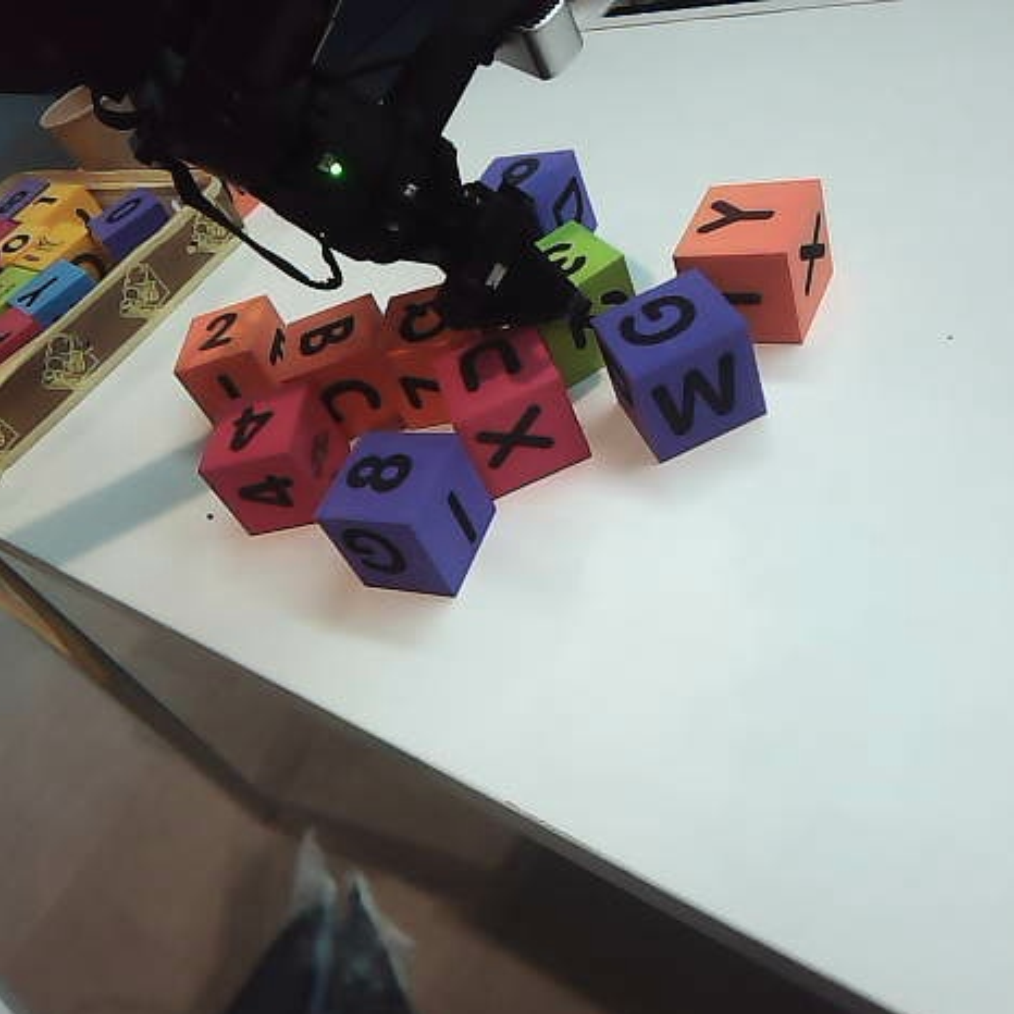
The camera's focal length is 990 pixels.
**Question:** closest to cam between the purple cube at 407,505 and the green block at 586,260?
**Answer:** Closer: the purple cube

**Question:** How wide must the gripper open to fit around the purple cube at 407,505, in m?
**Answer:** I'd estimate 0.069 metres.

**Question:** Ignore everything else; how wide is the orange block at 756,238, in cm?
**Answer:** Maybe 7.3 centimetres.

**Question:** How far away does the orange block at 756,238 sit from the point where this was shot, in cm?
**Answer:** That's 42.2 centimetres.

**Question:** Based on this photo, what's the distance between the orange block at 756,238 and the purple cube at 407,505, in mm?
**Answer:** Close to 188 millimetres.

